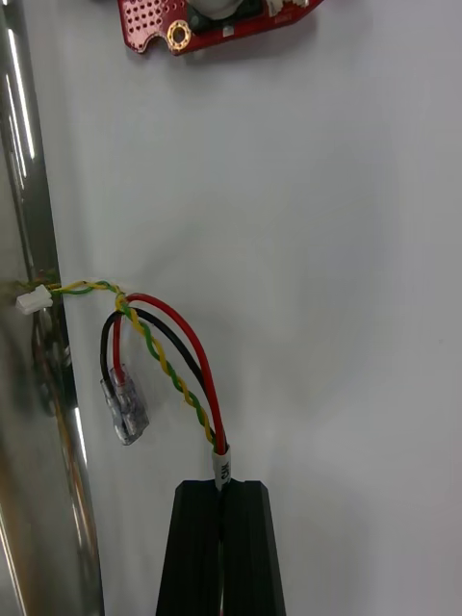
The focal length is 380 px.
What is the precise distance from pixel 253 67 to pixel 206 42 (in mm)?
13

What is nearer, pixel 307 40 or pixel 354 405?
pixel 307 40

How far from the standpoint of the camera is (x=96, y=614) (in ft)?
0.482

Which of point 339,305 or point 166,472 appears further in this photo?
point 166,472

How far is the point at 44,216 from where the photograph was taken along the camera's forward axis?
11.0cm

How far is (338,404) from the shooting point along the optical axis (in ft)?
0.382

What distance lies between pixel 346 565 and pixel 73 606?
99 mm

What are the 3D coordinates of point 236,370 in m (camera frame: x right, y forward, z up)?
(0.004, 0.117, -0.019)

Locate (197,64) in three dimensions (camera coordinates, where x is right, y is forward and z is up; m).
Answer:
(-0.006, 0.096, 0.062)

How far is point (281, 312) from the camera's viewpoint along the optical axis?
0.363 ft

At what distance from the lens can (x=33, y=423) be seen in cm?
11.4

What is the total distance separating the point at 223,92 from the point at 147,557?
159 millimetres

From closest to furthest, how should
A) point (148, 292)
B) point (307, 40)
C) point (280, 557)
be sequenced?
point (307, 40) < point (148, 292) < point (280, 557)

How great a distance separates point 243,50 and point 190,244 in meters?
0.051

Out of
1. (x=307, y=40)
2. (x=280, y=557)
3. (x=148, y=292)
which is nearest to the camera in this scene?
(x=307, y=40)

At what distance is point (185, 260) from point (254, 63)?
0.054 metres

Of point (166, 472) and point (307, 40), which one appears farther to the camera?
point (166, 472)

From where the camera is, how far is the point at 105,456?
13.2cm

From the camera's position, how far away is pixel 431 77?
3.57 inches

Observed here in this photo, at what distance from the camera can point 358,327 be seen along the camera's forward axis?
0.359 feet

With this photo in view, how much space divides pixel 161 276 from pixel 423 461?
10.0cm

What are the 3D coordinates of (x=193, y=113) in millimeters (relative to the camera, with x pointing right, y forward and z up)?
(-8, 99, 51)

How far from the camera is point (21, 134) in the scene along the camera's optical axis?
0.104 m
